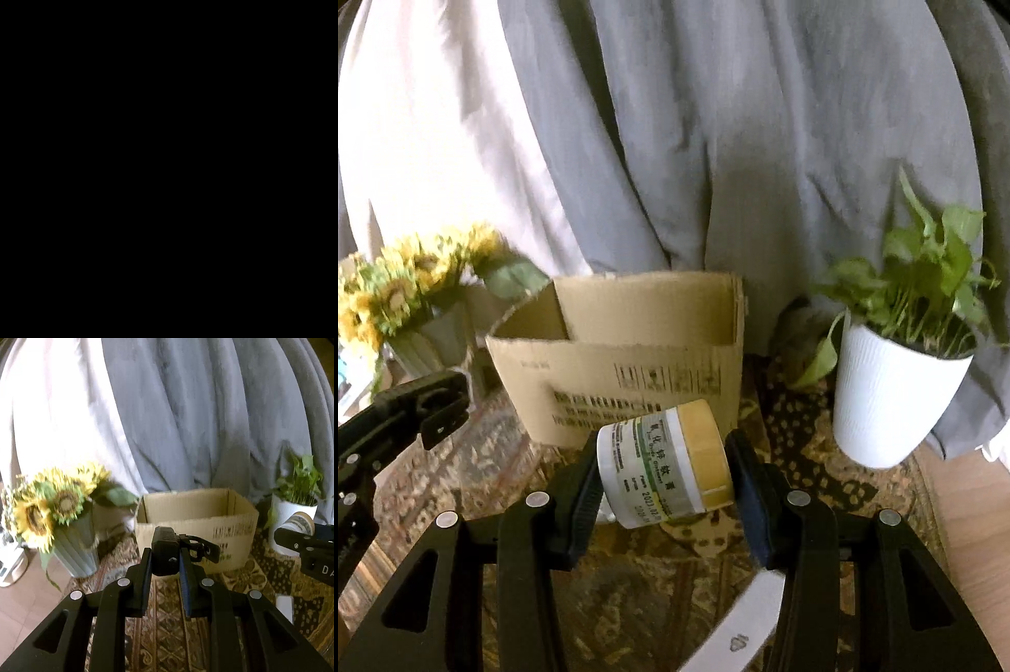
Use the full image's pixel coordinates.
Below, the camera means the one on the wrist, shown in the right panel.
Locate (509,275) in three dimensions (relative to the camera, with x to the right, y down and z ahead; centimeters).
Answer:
(-21.1, -8.0, 36.7)

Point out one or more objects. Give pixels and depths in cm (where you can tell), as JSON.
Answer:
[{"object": "round wooden table", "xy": [991, 548]}, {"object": "yellow lid", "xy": [704, 455], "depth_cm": 9.0}, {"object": "leafy green plant", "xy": [906, 289], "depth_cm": 20.5}]

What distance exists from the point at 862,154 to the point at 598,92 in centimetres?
28.3

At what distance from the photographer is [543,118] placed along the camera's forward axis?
282 millimetres

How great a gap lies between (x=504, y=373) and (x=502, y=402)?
163mm

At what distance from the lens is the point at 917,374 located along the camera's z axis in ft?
0.622

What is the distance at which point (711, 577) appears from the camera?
0.642ft

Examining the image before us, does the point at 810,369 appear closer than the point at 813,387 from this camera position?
Yes

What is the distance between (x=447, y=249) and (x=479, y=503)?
286mm

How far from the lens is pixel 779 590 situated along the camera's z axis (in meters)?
0.170

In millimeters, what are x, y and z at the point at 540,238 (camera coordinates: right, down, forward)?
(-181, -136, 396)

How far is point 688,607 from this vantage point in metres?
0.175

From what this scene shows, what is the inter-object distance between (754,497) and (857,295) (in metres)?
0.196

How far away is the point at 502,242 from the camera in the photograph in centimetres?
37.9

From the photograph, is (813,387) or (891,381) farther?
(813,387)

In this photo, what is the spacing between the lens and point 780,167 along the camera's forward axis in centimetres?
25.7

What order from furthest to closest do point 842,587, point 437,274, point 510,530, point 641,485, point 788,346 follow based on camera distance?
point 788,346
point 437,274
point 842,587
point 641,485
point 510,530

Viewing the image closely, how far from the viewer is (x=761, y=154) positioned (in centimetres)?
24.8
